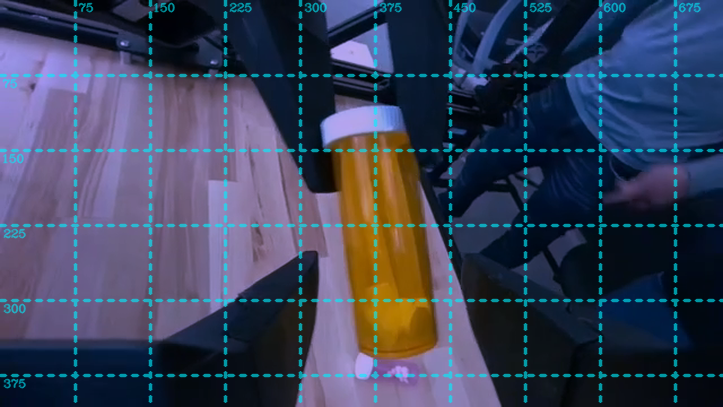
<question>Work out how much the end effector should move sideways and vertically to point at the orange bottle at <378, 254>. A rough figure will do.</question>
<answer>It needs 1 cm to the left and 1 cm up.</answer>
